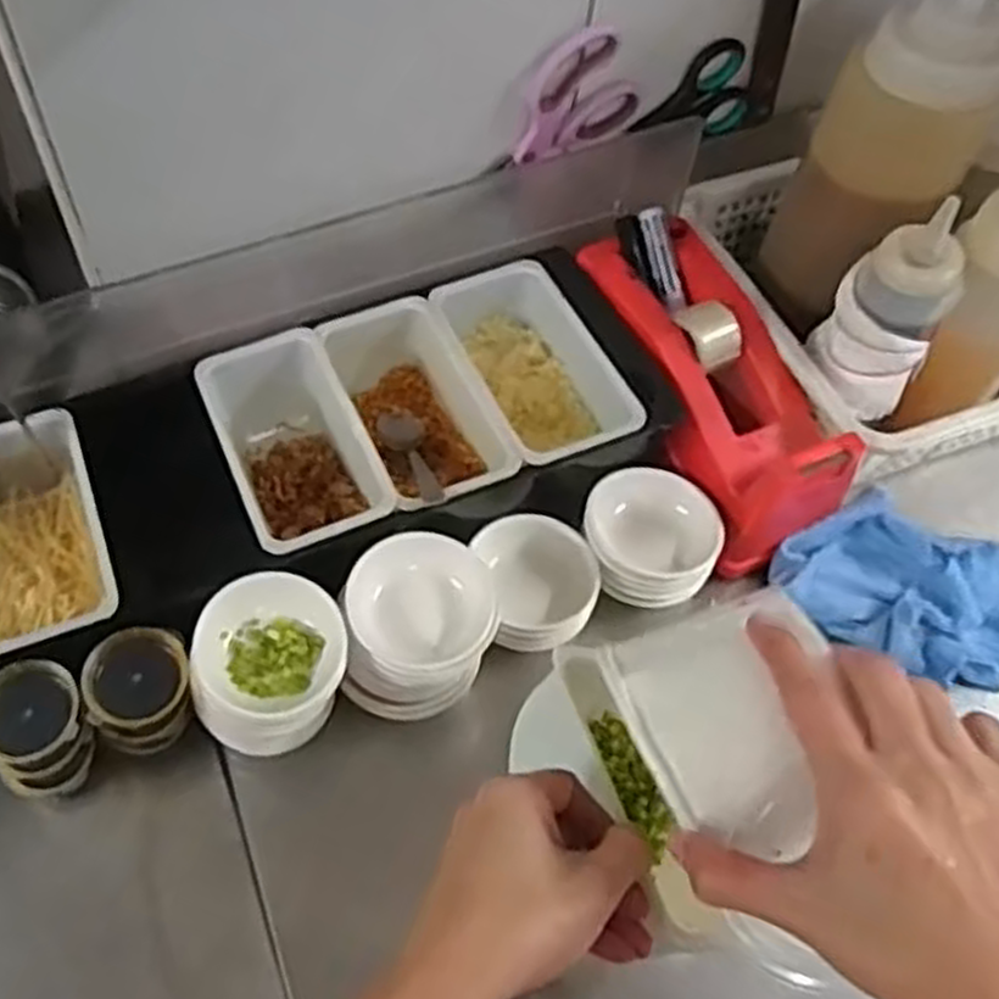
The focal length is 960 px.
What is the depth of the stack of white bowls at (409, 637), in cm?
50.1
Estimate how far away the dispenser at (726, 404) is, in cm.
56.3
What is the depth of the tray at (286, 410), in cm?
56.6
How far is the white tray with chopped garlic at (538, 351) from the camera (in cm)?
58.1
